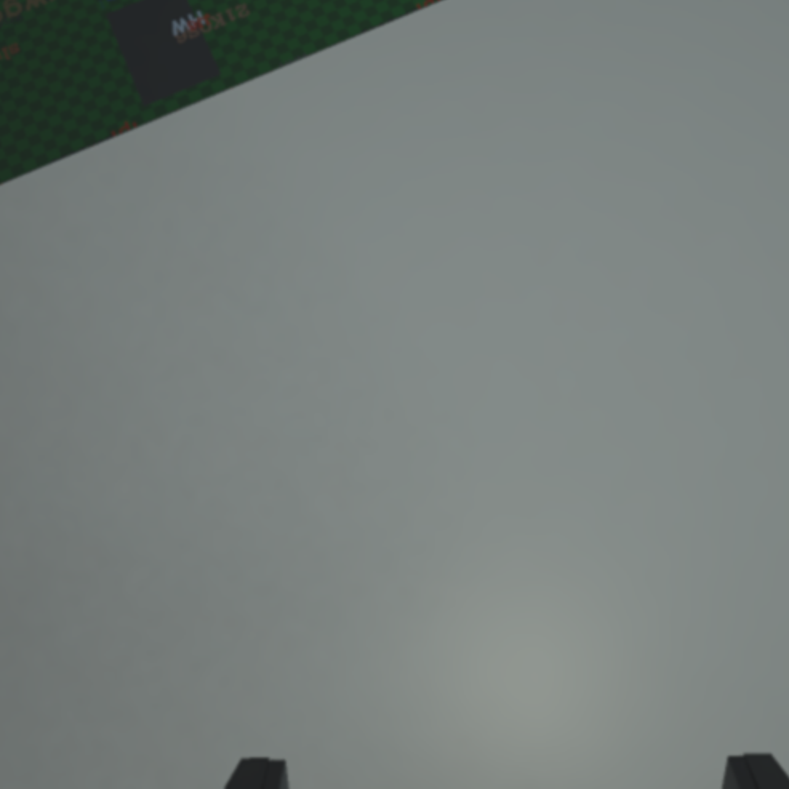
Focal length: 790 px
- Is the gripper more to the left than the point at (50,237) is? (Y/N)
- N.
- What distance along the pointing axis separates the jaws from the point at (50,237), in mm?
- 119 millimeters.
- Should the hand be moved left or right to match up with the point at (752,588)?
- Right.
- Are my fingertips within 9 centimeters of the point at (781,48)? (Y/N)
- N.
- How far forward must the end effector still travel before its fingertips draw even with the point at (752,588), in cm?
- 5.6 centimeters.
